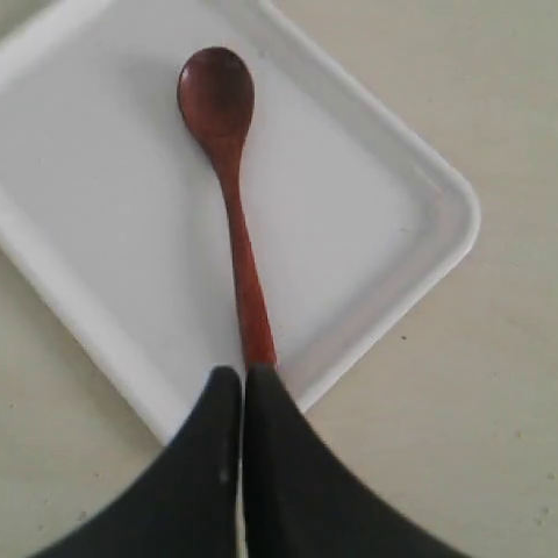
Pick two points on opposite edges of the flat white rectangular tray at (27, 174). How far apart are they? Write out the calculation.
Real size ≈ 20.3 cm
Opposite edges: (51, 309), (341, 67)
Apparent size = √((341 - 51)² + (309 - 67)²) = 378 px
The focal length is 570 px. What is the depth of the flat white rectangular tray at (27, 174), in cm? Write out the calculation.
Distance = focal length · real size / apparent size = 570 · 20.3 / 378 = 30.6 cm
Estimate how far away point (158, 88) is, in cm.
32.7
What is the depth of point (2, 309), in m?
0.29
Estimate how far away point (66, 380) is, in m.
0.28
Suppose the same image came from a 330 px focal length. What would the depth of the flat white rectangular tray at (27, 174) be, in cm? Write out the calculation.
Distance = focal length · real size / apparent size = 330 · 20.3 / 378 = 17.7 cm
